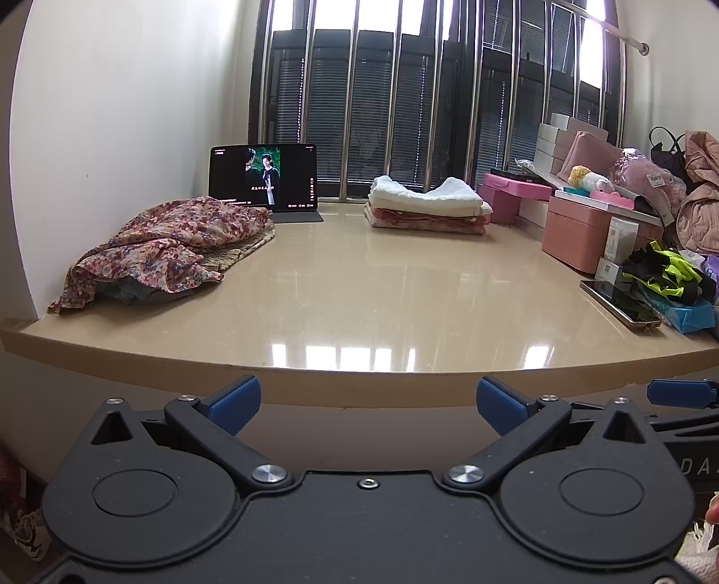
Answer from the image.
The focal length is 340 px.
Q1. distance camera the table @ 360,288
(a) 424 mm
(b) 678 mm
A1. a

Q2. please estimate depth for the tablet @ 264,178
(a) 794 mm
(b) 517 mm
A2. a

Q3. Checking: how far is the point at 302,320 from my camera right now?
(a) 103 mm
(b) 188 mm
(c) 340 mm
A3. c

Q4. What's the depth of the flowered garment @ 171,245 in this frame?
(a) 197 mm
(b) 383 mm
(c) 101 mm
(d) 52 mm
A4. b

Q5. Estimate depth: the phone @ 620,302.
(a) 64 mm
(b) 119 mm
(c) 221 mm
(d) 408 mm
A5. d

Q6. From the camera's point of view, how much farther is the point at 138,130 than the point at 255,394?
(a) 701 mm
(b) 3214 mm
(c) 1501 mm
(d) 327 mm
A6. d

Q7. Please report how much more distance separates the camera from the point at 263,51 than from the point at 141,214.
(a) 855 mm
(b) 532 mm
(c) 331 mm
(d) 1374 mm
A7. c

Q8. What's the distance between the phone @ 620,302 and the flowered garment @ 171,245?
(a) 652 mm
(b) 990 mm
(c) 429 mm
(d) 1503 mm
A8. a

